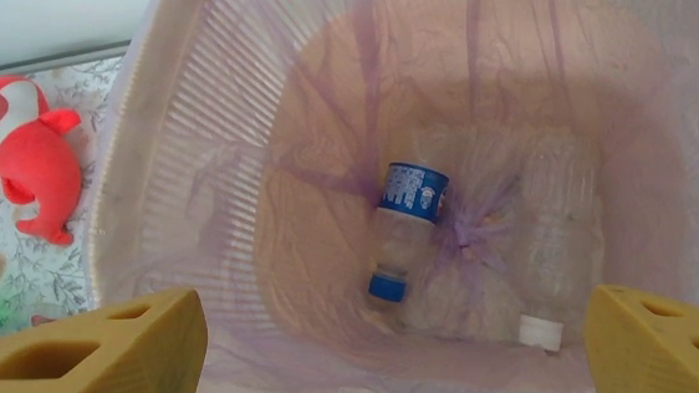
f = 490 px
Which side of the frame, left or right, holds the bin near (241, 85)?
Left
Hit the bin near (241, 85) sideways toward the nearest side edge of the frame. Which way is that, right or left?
Left
